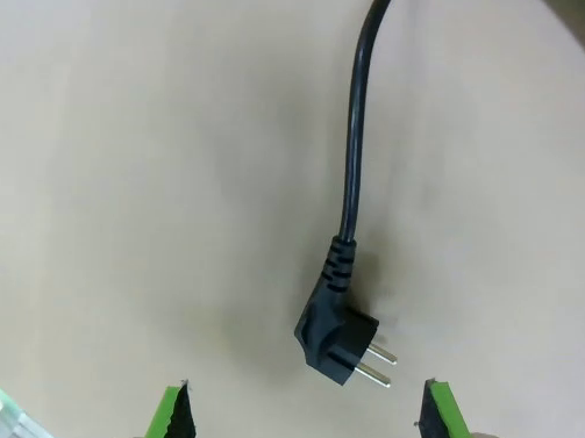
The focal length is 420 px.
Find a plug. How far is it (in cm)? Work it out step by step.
Position in the image: (335, 334)
Edge pixels: (295, 334), (361, 311)
Apparent span = √((361 − 295)² + (334 − 311)²) = 70 px
Physical span ≈ 3.3 cm
Depth = focal length × physical span ÷ apparent span = 420 × 3.3 ÷ 70 = 19.8 cm
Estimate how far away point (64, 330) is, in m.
0.226
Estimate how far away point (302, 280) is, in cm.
20.9
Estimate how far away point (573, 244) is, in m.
0.194
